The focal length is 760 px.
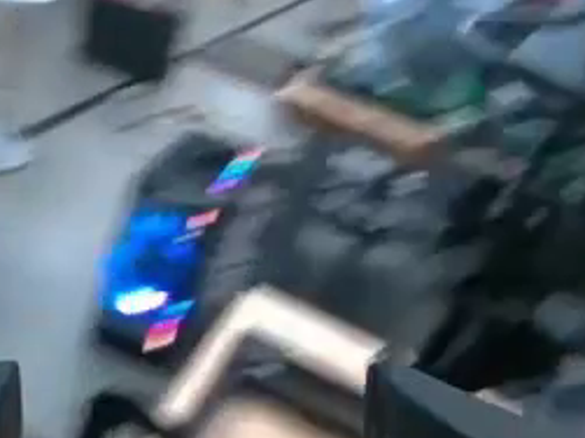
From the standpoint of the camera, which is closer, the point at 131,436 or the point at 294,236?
the point at 131,436

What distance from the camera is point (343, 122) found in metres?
1.70

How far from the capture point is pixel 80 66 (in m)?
3.88

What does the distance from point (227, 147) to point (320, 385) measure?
56.79 inches

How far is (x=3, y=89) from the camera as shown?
10.871 feet

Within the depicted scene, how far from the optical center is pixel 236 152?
7.020 ft

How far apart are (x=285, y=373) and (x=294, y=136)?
104.7cm

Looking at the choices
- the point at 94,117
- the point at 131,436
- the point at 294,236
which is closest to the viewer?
the point at 131,436

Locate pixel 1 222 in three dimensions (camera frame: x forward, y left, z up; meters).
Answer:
(2.366, 0.955, -0.007)

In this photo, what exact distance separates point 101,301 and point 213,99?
2195mm

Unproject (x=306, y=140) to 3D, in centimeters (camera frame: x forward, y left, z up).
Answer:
(175.4, -2.3, 17.3)

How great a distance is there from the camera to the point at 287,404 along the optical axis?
2.367 feet

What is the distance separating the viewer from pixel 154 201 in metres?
1.81

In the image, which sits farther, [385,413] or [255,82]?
[255,82]

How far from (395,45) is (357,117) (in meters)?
0.23

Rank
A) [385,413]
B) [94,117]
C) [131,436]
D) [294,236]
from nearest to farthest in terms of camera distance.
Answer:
[385,413]
[131,436]
[294,236]
[94,117]

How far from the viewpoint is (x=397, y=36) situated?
1.84 meters

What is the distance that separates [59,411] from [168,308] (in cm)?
38.5

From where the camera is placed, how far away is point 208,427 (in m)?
0.66

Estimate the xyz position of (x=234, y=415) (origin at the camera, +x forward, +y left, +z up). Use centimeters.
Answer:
(68.8, 5.4, -18.1)

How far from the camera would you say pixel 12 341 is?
1894 mm

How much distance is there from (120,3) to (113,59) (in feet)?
0.91

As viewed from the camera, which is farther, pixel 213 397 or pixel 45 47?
pixel 45 47
